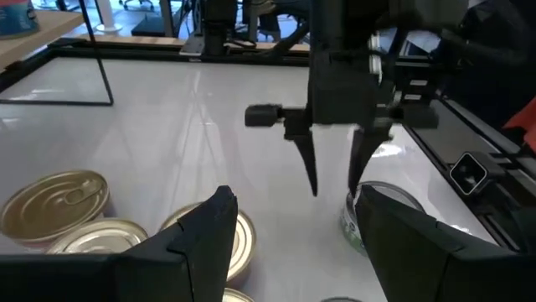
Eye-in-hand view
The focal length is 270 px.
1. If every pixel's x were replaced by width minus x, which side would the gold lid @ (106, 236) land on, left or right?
right
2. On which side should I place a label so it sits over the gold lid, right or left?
left
